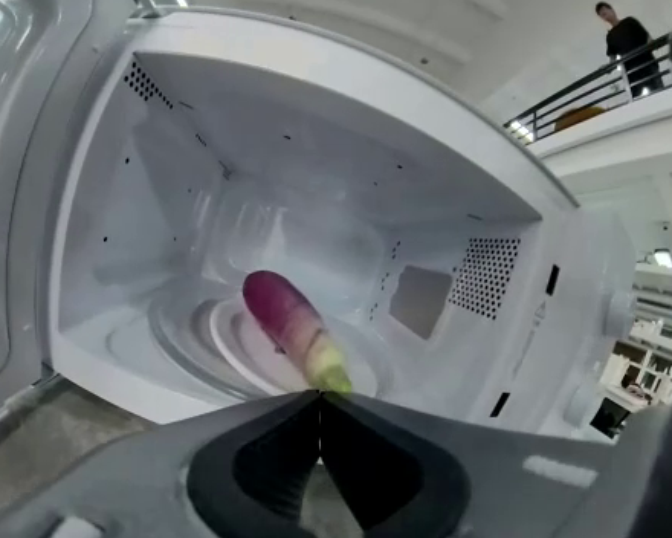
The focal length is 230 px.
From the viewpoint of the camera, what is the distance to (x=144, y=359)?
0.111 meters

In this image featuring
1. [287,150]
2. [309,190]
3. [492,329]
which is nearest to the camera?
[492,329]

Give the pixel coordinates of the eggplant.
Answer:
(289, 326)

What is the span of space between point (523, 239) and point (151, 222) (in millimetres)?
337

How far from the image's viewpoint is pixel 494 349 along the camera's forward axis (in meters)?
0.140

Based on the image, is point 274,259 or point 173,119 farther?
point 274,259

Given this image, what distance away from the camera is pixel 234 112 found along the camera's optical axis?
153mm

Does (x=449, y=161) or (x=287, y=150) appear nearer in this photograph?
(x=449, y=161)

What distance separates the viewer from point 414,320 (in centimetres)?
25.4

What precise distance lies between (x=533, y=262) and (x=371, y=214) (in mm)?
260

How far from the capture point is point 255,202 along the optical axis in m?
0.364

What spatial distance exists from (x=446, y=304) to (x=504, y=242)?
79 mm

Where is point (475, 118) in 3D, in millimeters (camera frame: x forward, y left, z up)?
(118, -86, 93)

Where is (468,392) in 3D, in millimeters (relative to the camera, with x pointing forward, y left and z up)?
(144, -98, -89)

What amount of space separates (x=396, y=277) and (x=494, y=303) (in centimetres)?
17.6

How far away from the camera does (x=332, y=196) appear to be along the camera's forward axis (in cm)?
35.0

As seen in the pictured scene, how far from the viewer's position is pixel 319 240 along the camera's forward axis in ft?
1.269

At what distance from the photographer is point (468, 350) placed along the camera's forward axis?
0.164 m
